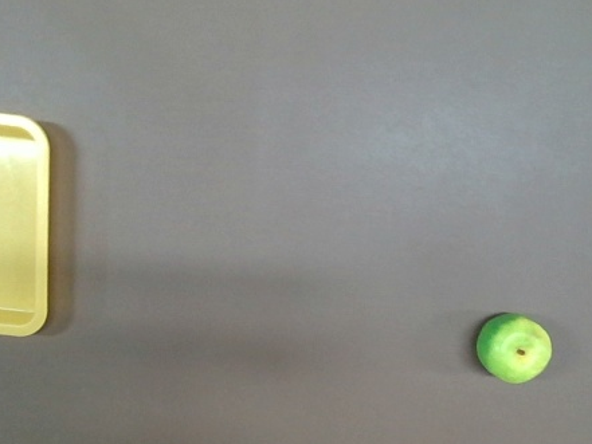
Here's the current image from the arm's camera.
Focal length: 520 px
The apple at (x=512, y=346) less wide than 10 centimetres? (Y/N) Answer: Y
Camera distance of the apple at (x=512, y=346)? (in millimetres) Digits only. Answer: 584
